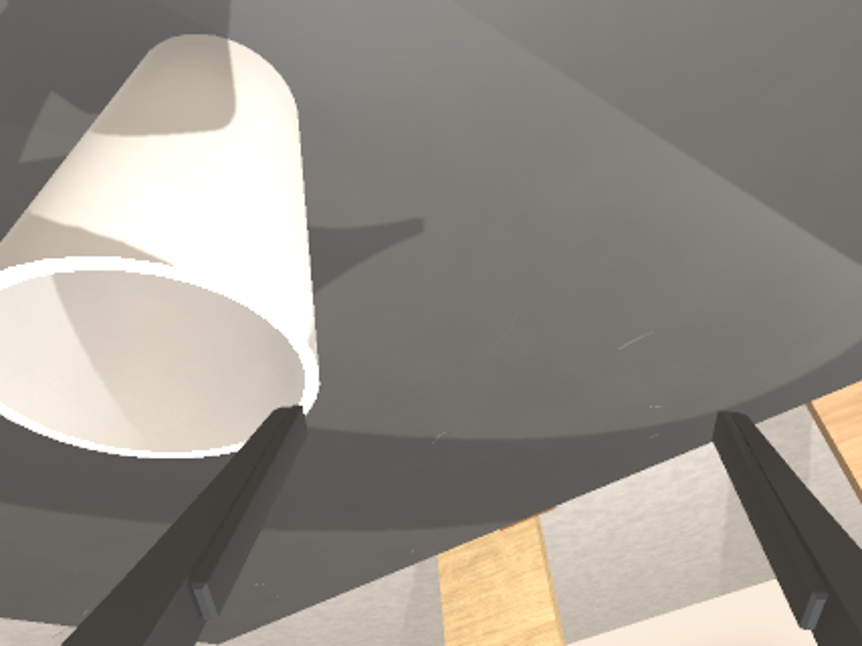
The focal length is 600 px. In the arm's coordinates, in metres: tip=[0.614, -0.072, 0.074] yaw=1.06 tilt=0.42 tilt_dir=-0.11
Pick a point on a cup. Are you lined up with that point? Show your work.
Cup: pixel (172, 212)
Going straight down, the gripper lands at: (435, 35)
Error right in the picture ~ -0.056 m
Error up in the picture ~ 0.011 m (as if seen from straight overhead; perspective puts the point's pixel below the landing spot)
Picture right, in the arm's axes = (cos(yaw), sin(yaw)) = (cos(1.06), sin(1.06)) = (0.489, 0.872)
Picture up, in the arm's axes = (-sin(yaw), cos(yaw)) = (-0.872, 0.489)
Move = error right * picture right + error up * picture up = -0.056 * (0.489, 0.872) + 0.011 * (-0.872, 0.489) = (-0.037, -0.043) m
Goal = tip + move = (0.614, -0.072) + (-0.037, -0.043) = (0.577, -0.115) m
Length of the move = sqrt((-0.037)**2 + (-0.043)**2) = 0.057 m
Lined up (within 0.02 m)? 0.057 >= 0.02, so no
